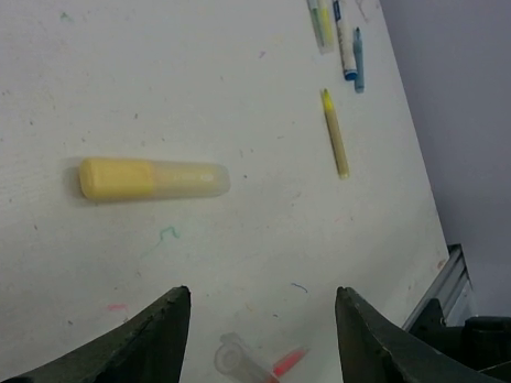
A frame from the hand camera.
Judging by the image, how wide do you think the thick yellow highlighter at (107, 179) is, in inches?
Best guess: 0.9 in.
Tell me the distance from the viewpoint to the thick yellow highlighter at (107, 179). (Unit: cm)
Estimated at 24.5 cm.
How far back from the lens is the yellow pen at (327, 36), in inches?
It's about 20.7 in away.
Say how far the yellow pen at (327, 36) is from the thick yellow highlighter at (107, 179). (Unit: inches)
Roughly 14.8 in in a straight line.
